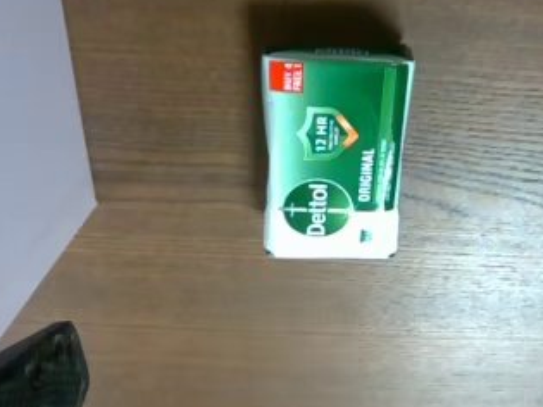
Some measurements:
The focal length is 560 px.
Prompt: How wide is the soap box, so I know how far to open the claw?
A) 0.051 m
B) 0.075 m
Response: A

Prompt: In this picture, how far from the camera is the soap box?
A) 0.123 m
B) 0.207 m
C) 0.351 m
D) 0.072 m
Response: B

